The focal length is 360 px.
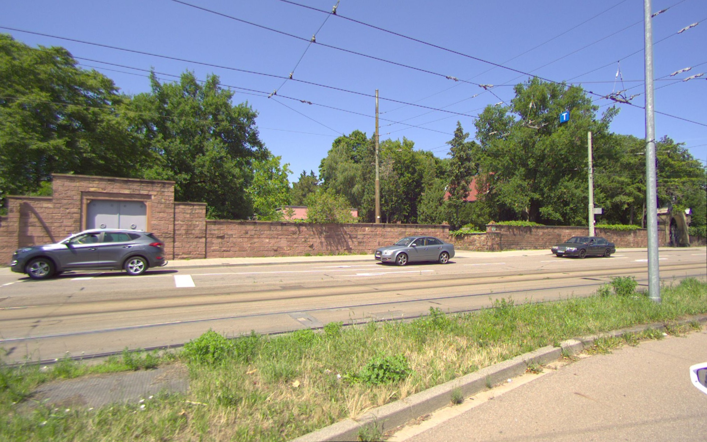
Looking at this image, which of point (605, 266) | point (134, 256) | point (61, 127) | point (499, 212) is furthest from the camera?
point (499, 212)

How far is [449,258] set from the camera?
19.5 m

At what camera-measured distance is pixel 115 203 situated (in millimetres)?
17530

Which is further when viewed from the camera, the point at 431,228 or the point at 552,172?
the point at 552,172

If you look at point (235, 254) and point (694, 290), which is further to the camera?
point (235, 254)

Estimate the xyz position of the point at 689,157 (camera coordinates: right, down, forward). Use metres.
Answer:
(35.10, -6.75, 38.22)

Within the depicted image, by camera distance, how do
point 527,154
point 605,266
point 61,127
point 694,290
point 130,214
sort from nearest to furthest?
point 694,290 < point 605,266 < point 130,214 < point 61,127 < point 527,154

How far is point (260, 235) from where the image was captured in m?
20.4

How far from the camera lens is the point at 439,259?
20.2 meters

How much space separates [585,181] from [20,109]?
49676 millimetres

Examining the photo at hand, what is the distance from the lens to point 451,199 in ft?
113

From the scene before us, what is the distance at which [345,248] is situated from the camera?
74.3ft

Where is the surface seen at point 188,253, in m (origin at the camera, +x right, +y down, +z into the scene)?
(-8.63, 1.48, 18.66)

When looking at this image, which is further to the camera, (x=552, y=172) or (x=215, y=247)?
(x=552, y=172)

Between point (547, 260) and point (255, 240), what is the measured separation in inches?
632

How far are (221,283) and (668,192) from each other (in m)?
48.6

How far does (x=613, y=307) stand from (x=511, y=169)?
4480 cm

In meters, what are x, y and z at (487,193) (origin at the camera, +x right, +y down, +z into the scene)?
(17.45, -3.82, 48.28)

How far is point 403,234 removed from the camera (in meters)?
24.5

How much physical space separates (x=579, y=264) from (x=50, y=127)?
31.9 m

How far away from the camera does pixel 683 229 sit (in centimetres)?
4179

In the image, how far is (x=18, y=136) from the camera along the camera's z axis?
17.4 meters

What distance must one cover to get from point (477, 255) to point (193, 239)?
16.4m
